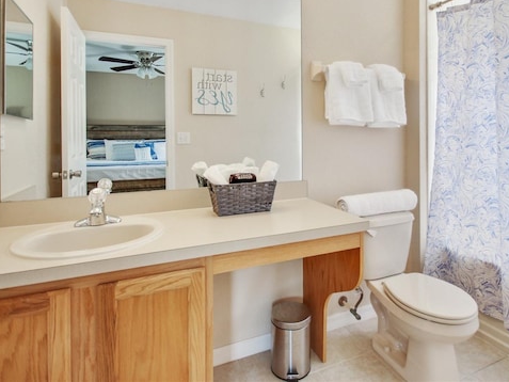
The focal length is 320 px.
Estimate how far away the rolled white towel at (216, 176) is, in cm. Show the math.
Edge pixels: (203, 175), (229, 175)
True span ≈ 11.9 cm
Span in pixels = 229 − 203 = 26 px
Distance from the camera = focal length × true span / span in pixels = 320 × 11.9 / 26 = 146.5 cm
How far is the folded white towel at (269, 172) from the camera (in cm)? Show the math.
Edge pixels: (259, 171), (278, 171)
True span ≈ 9.5 cm
Span in pixels = 278 − 259 = 19 px
Distance from the camera = focal length × true span / span in pixels = 320 × 9.5 / 19 = 160.0 cm
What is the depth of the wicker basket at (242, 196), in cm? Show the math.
Edge pixels: (210, 199), (274, 196)
True span ≈ 30.5 cm
Span in pixels = √((274 − 210)² + (199 − 196)²) = 64 px
Distance from the camera = focal length × true span / span in pixels = 320 × 30.5 / 64 = 152.5 cm
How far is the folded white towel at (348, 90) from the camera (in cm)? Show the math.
Edge pixels: (348, 61), (348, 125)
True span ≈ 38.8 cm
Span in pixels = 125 − 61 = 64 px
Distance from the camera = focal length × true span / span in pixels = 320 × 38.8 / 64 = 194.0 cm
